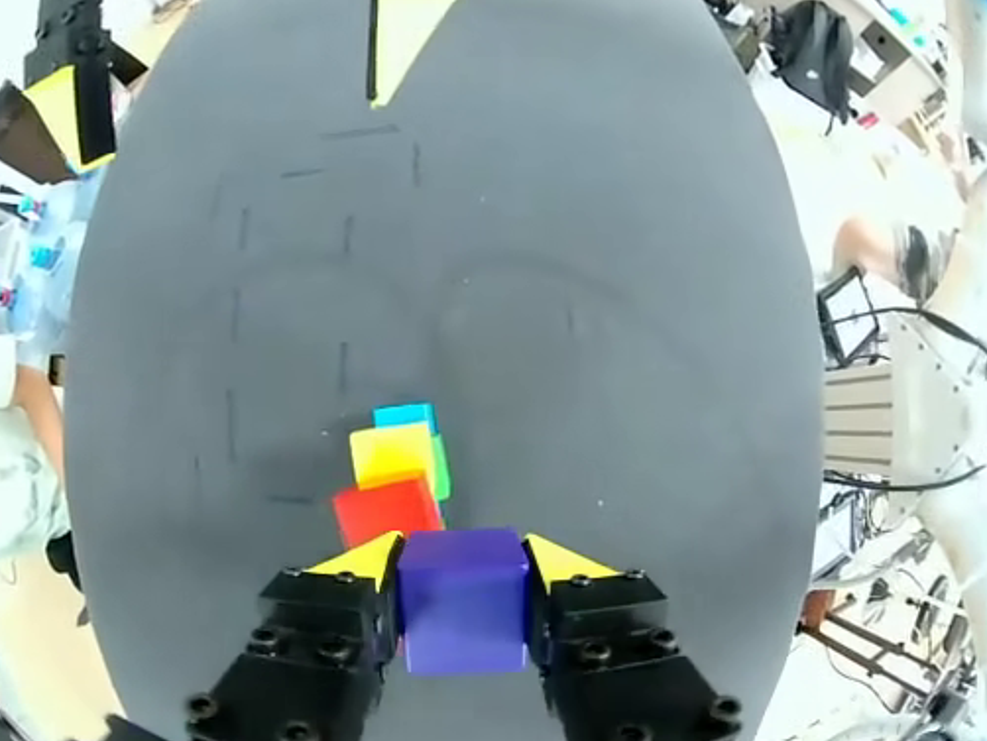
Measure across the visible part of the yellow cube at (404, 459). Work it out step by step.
Real size ≈ 3.3 cm
Edge pixels: (354, 465), (432, 456)
Apparent size = sqrt((432 - 354)^2 + (465 - 456)^2) = 79 px
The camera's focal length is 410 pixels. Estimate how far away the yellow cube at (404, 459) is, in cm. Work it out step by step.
Distance from the camera = focal length * real size / apparent size = 410 * 3.3 / 79 = 17.1 cm
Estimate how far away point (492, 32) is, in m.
0.28
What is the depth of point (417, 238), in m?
0.26
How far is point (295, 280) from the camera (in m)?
0.26
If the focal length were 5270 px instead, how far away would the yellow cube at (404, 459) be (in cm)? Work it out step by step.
Distance from the camera = focal length * real size / apparent size = 5270 * 3.3 / 79 = 220.1 cm
